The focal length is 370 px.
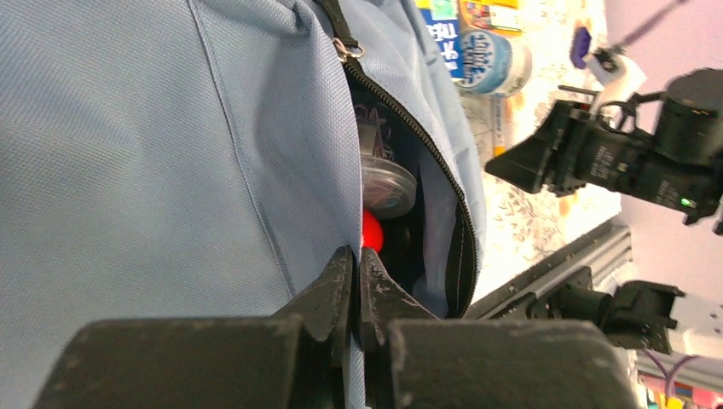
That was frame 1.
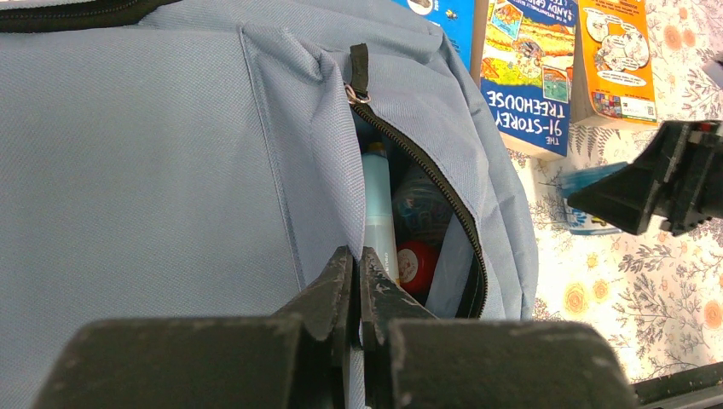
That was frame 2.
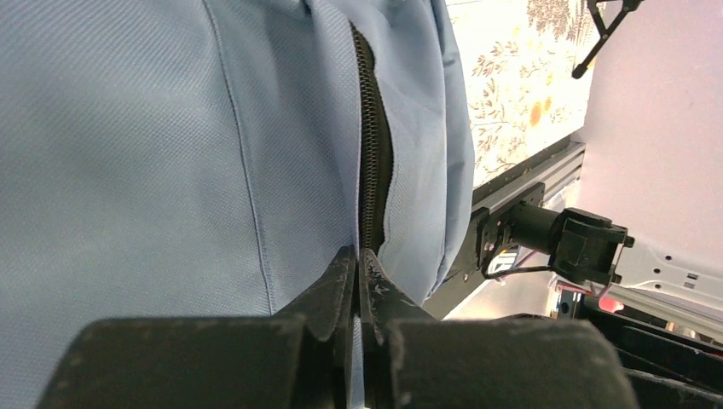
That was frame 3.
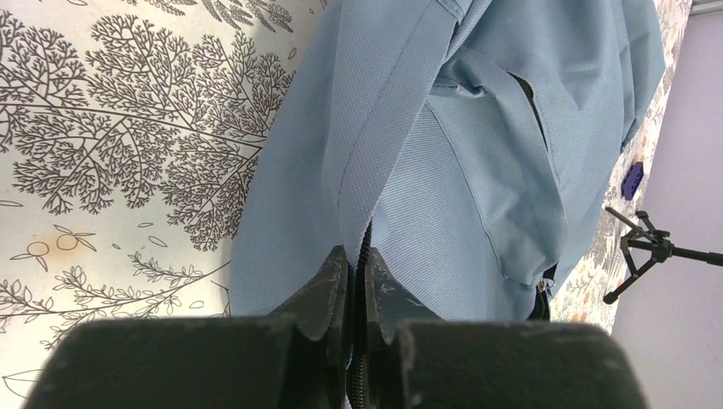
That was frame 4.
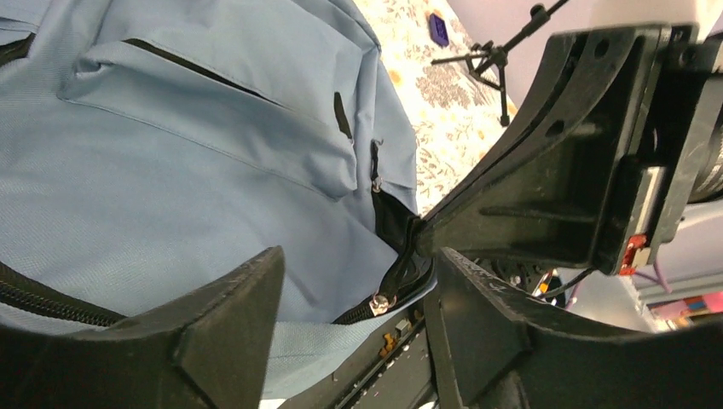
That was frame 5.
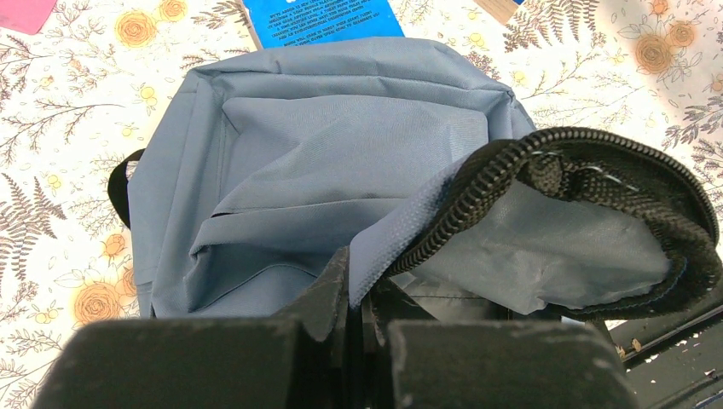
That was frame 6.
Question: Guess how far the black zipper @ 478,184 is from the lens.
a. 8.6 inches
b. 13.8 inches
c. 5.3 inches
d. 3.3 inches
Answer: d

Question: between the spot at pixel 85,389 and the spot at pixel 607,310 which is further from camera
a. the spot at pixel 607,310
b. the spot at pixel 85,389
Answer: a

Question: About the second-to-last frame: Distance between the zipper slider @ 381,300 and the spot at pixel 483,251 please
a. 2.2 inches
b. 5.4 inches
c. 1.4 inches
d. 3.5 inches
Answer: a

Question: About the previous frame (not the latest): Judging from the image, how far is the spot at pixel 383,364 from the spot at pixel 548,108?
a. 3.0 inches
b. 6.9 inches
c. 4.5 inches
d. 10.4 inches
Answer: d

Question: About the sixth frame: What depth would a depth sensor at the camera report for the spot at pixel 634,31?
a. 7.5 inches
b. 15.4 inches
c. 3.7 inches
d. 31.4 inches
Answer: b

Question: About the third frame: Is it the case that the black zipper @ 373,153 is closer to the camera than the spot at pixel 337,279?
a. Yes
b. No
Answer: b

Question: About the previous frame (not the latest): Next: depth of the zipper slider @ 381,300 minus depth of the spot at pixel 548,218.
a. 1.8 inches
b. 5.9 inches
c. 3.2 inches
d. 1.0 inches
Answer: d

